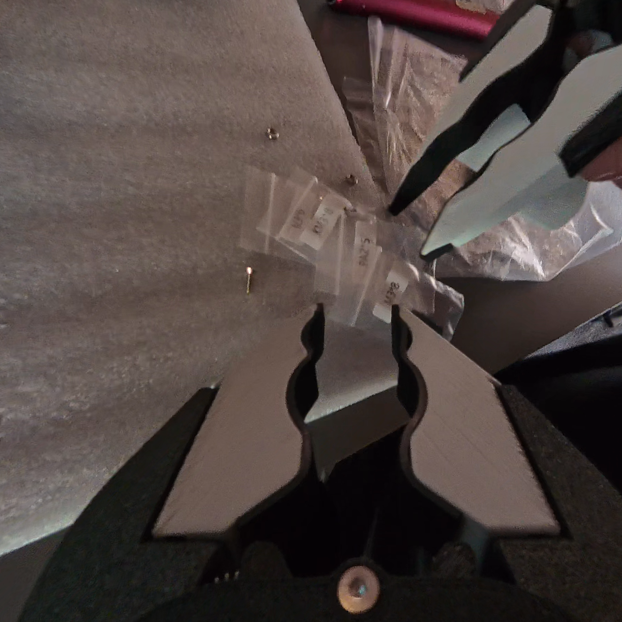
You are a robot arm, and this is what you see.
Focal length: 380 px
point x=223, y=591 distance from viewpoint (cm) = 5.0
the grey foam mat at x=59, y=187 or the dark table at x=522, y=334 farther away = dark table
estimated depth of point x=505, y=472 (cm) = 6.5
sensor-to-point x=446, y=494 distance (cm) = 6.3
